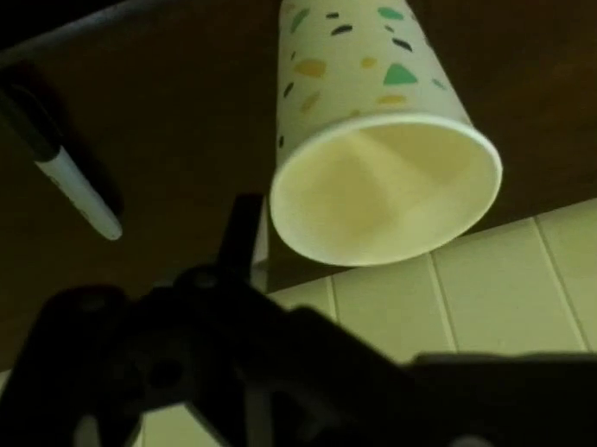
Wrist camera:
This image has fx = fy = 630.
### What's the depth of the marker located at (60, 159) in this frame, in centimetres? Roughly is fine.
33 centimetres

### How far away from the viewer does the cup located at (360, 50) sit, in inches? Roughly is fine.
9 inches

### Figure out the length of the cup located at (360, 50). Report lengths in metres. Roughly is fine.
0.12 metres

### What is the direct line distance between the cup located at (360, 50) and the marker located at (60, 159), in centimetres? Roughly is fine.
18 centimetres

